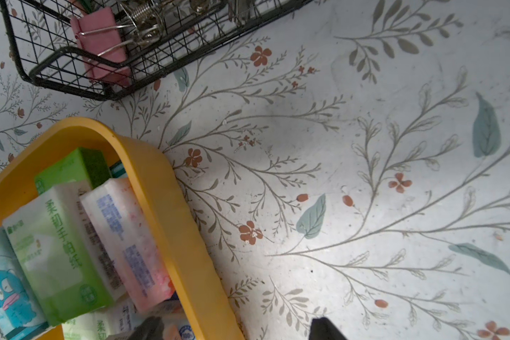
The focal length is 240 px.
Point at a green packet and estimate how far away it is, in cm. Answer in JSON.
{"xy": [65, 263], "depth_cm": 14.5}
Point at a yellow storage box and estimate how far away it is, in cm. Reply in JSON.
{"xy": [75, 132], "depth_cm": 17.2}
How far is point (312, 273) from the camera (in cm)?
18.8
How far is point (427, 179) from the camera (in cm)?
15.7
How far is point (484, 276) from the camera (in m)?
0.153
